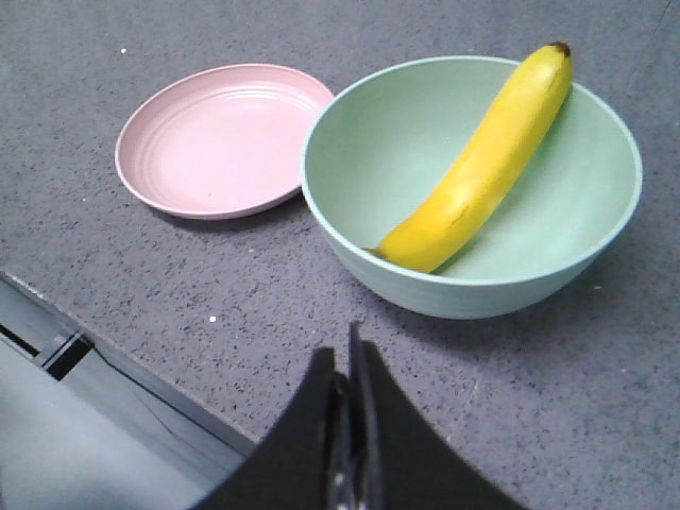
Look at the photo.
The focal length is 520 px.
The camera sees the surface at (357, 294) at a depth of 37 centimetres.
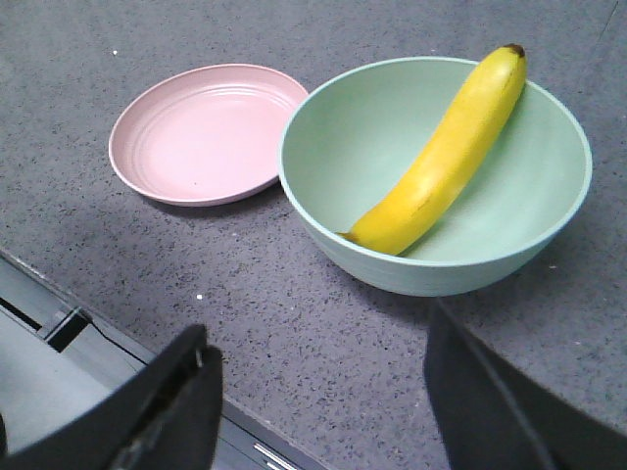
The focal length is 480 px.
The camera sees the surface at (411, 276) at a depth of 27 centimetres.
